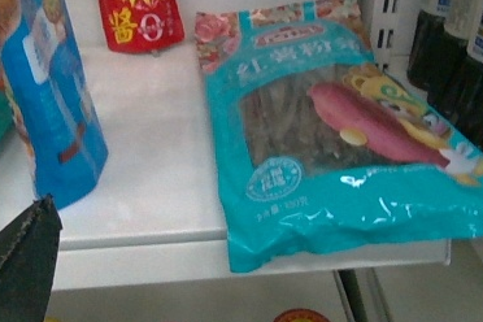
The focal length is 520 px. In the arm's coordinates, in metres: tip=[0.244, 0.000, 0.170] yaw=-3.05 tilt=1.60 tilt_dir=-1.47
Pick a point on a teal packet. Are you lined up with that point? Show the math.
Teal packet: pixel (336, 161)
Spot straight below the gripper: below the picture
Error right in the picture: about 0.069 m
Error up in the picture: about 0.218 m
Picture right, in the arm's axes = (cos(yaw), sin(yaw)) = (cos(-3.05), sin(-3.05)) = (-0.996, -0.091)
Picture up, in the arm's axes = (-sin(yaw), cos(yaw)) = (0.091, -0.996)
Move = error right * picture right + error up * picture up = 0.069 * (-0.996, -0.091) + 0.218 * (0.091, -0.996) = (-0.049, -0.223) m
Goal = tip + move = (0.244, 0.000) + (-0.049, -0.223) = (0.195, -0.223) m
Length of the move = sqrt((-0.049)^2 + (-0.223)^2) = 0.228 m
Lined up (within 0.02 m)? 0.228 >= 0.02, so no
